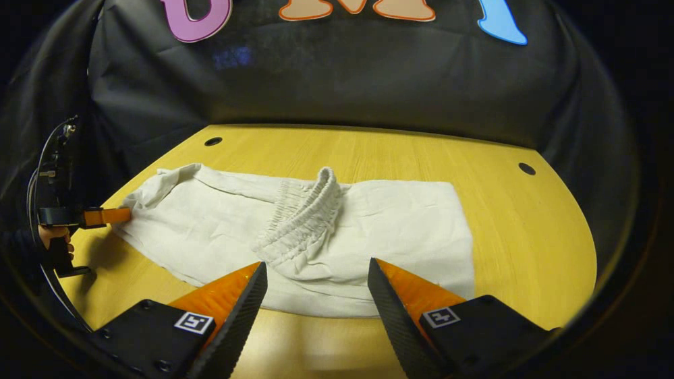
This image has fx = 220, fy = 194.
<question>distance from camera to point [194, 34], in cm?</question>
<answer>35.0 cm</answer>
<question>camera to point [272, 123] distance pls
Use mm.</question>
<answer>606 mm</answer>
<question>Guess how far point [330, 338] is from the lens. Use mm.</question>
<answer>169 mm</answer>
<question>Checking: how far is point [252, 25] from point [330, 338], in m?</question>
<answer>0.683 m</answer>
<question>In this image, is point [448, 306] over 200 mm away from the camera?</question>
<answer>No</answer>
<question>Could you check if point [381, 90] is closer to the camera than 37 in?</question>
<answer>Yes</answer>
